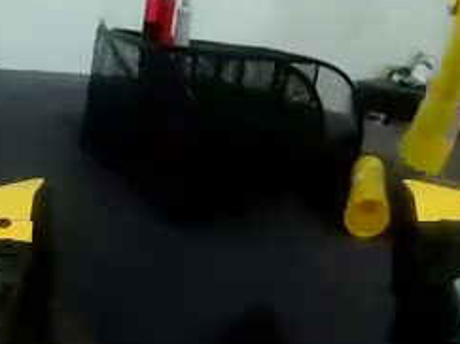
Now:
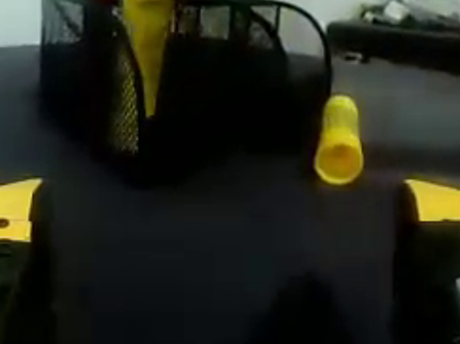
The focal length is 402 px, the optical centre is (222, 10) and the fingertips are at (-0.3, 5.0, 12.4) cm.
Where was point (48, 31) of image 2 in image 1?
[98, 65]
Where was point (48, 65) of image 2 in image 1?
[94, 96]
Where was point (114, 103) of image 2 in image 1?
[158, 139]
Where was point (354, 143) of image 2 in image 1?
[381, 199]
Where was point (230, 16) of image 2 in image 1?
[273, 70]
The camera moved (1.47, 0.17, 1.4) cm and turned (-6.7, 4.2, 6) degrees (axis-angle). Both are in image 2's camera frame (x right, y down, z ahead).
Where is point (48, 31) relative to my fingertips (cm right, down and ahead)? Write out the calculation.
Same point in image 1: (98, 65)
Lens distortion: too large to triangulate
Depth by eye ~ 28.4 cm
Right of the camera ~ -13.2 cm
Down from the camera ~ 1.6 cm
Offset = (right, down, depth) - fingertips = (-13.2, 1.6, 28.4) - (-0.3, 5.0, 12.4) = (-12.9, -3.4, 16.0) cm
Is that point where the fingertips would close? no
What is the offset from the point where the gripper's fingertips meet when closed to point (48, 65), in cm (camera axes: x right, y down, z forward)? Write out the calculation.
Same point in image 1: (94, 96)
Lens distortion: too large to triangulate
Depth by eye ~ 29.1 cm
Right of the camera ~ -13.6 cm
Down from the camera ~ 4.3 cm
Offset = (right, down, depth) - fingertips = (-13.6, 4.3, 29.1) - (-0.3, 5.0, 12.4) = (-13.3, -0.7, 16.7) cm
Is that point where the fingertips would close? no
